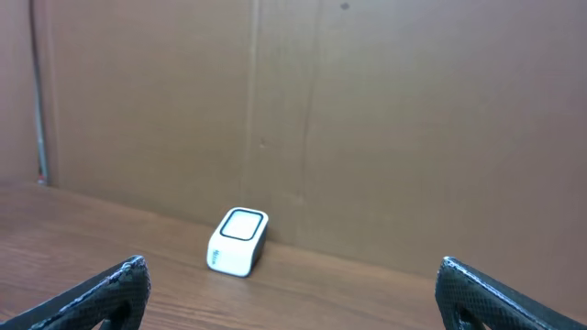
Operator: So how far away from us is the cardboard wall at x=385, y=109 in this picture?
(a) 144.7 cm (b) 92.4 cm (c) 226.4 cm (d) 59.1 cm
Robot: (d)
Operator: farther from camera: the spot at x=438, y=63 than the spot at x=91, y=204?
(a) No (b) Yes
Robot: (a)
Operator: Need the farther of the spot at x=564, y=207 and the spot at x=86, y=192 from the camera.
(a) the spot at x=86, y=192 (b) the spot at x=564, y=207
Robot: (a)
Operator: the depth at the spot at x=257, y=252?
(a) 89.2 cm (b) 59.3 cm
Robot: (b)
Operator: Please tell me the depth of the spot at x=315, y=94 as seen from the camera.
(a) 62.9 cm (b) 29.4 cm
Robot: (a)
